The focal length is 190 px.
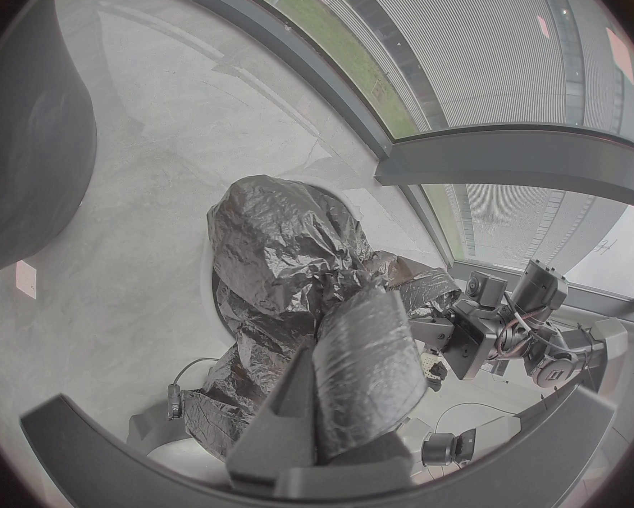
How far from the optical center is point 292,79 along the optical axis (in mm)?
364

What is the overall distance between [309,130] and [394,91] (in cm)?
30.3

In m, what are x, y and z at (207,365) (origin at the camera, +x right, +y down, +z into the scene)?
(-0.269, 0.279, 0.377)

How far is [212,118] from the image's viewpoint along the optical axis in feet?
0.950

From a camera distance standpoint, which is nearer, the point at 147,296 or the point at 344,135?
the point at 147,296

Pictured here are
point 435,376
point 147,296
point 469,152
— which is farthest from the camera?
point 435,376

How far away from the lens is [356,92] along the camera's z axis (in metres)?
0.444

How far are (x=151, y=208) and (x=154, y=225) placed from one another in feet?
0.100

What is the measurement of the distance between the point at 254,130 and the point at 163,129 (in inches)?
7.55

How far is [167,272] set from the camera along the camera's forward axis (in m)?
0.304

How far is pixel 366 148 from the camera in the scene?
1.869ft

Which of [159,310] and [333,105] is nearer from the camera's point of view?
[159,310]

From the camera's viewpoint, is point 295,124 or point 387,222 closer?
point 295,124

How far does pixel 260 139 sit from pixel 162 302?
0.408 metres

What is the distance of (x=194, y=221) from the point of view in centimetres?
32.1

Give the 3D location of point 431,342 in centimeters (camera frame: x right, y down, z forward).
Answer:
(11.8, 9.2, 16.4)

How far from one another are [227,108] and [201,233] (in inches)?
10.67

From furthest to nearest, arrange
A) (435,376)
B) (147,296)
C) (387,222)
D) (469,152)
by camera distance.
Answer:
(435,376) → (387,222) → (469,152) → (147,296)

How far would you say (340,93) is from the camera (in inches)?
16.36

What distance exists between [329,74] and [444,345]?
636mm

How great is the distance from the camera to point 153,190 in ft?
0.852

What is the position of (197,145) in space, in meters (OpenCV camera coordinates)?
(-0.235, -0.211, 0.289)

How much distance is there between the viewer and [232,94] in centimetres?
29.7
